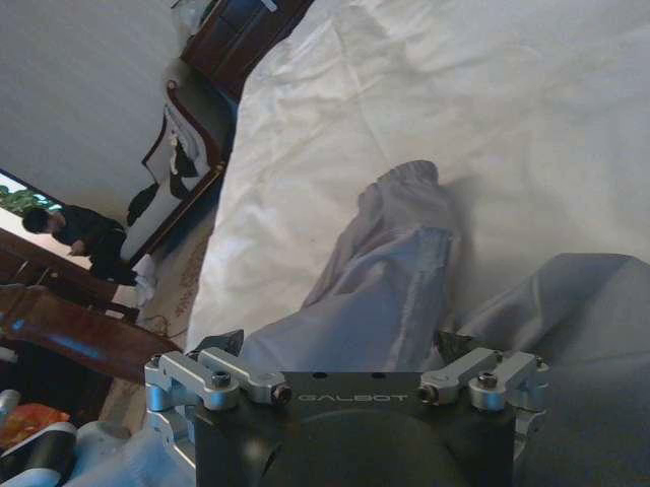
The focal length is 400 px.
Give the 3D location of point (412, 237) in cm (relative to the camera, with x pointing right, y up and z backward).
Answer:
(5.9, 0.6, -25.3)

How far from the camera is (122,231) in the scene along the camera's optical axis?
3.653m

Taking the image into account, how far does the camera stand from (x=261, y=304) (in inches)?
19.04

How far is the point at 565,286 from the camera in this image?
20.1cm

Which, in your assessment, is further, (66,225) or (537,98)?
(66,225)

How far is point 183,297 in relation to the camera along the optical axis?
108.47 inches

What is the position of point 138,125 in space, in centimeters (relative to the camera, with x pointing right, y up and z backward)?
(-161.3, 108.1, -350.8)

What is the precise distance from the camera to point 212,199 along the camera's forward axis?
3575 millimetres

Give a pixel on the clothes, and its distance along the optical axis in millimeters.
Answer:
(391,285), 239 millimeters

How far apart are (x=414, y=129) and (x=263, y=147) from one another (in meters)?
0.472

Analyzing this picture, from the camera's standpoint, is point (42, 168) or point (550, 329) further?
point (42, 168)

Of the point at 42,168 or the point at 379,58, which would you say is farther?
the point at 42,168

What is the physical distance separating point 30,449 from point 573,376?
2353mm

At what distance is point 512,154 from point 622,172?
0.086m

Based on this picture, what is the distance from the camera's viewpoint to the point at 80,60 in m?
3.146

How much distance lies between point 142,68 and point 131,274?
1.761 meters

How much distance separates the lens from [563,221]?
257mm

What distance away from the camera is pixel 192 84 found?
112.52 inches
